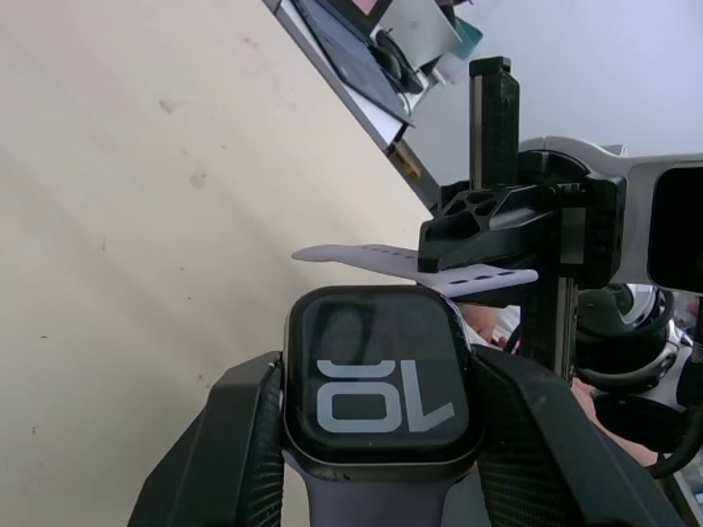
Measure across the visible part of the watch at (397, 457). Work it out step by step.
Actual size ≈ 3.1 cm
Opposite edges: (288, 460), (474, 456)
Size in pixels = √((474 - 288)² + (460 - 456)²) = 186 px
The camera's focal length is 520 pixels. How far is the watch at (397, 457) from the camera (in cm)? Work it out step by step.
Depth = focal length × actual size / size in pixels = 520 × 3.1 / 186 = 8.7 cm
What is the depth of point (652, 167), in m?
0.16
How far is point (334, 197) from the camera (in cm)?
42.0
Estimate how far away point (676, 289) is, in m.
0.16
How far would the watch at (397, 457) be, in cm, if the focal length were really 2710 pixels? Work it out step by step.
Depth = focal length × actual size / size in pixels = 2710 × 3.1 / 186 = 45.2 cm
